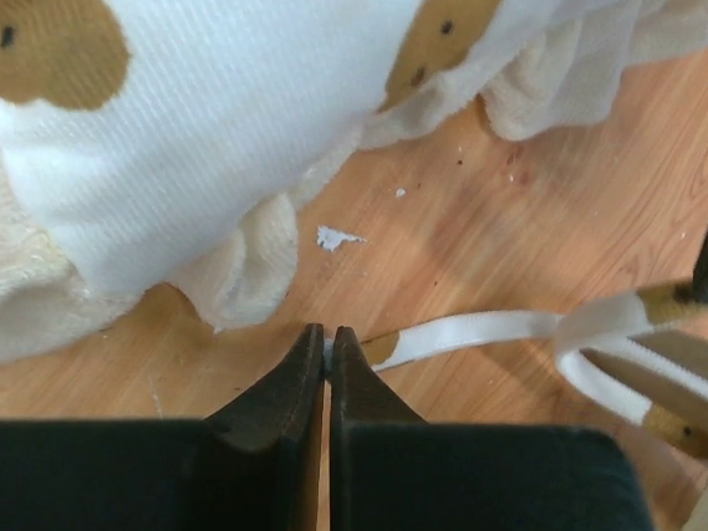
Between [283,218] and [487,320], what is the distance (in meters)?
0.115

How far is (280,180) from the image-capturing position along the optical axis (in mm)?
93

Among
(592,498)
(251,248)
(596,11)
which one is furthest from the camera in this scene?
(596,11)

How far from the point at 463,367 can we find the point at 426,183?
78 mm

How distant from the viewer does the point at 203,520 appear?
0.034 meters

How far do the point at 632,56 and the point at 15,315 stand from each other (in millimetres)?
195

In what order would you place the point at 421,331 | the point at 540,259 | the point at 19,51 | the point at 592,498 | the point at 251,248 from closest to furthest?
the point at 592,498, the point at 19,51, the point at 251,248, the point at 421,331, the point at 540,259

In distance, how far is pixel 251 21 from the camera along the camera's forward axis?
0.239 feet

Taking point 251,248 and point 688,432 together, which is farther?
point 688,432

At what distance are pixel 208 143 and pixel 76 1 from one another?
0.084ft

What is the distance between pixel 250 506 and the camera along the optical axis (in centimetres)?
4.9

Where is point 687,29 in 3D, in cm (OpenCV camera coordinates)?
(11.4, -8.1, 16.6)

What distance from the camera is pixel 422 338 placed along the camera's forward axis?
0.592 ft

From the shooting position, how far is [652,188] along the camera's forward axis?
0.761 ft

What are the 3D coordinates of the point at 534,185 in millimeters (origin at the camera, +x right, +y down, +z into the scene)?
(72, -32, 192)

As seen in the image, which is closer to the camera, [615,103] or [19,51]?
[19,51]

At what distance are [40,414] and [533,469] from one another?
133 mm

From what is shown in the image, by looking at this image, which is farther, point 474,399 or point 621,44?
point 474,399

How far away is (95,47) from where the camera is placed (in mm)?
69

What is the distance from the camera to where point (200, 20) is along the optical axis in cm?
7.1

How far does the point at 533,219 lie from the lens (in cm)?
19.7

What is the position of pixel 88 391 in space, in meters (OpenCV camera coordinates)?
(-0.071, 0.034, 0.128)

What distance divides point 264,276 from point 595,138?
0.161 m
